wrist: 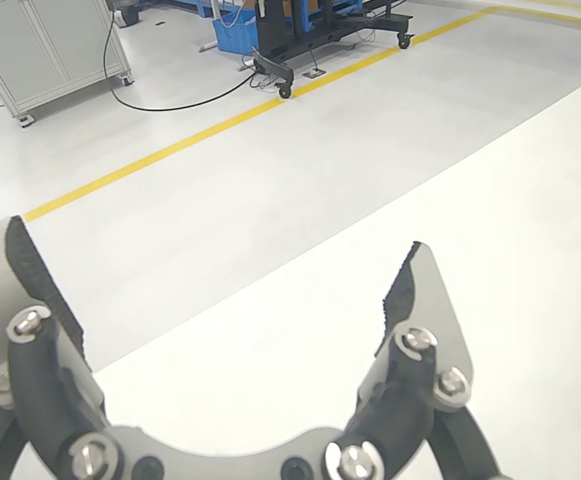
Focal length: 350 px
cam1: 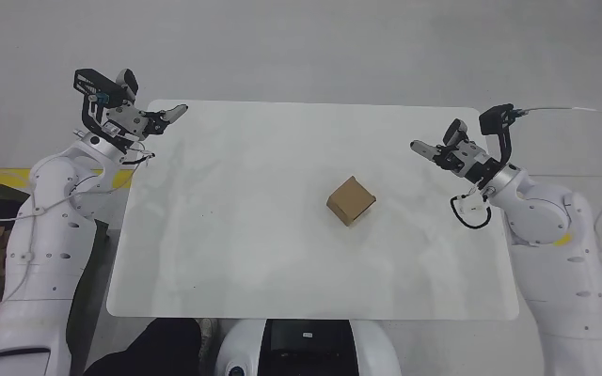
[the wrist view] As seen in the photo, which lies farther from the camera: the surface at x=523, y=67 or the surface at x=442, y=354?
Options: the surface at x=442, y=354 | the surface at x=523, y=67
the surface at x=523, y=67

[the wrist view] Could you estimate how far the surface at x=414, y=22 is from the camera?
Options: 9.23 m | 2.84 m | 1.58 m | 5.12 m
2.84 m

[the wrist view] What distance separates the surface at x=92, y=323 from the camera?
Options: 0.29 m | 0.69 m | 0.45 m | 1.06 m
1.06 m

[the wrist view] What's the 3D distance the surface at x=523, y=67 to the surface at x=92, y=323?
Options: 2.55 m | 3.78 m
2.55 m

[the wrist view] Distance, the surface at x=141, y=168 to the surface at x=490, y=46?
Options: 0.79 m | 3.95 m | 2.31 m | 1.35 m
2.31 m

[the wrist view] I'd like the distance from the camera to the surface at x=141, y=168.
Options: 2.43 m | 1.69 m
1.69 m

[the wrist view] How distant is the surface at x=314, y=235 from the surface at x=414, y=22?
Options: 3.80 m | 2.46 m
2.46 m

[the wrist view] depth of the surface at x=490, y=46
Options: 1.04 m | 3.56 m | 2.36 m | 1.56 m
2.36 m

